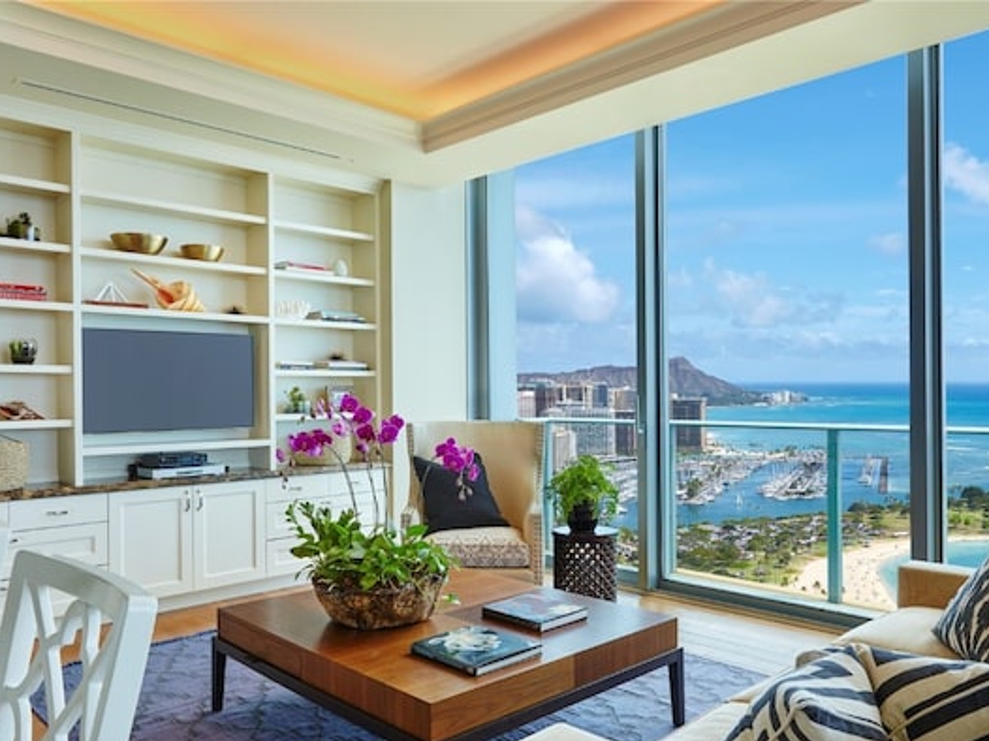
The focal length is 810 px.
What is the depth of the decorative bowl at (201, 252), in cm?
472.3
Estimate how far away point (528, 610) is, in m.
2.758
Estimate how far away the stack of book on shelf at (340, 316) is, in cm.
537.1
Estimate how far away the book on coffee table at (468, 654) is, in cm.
236.9
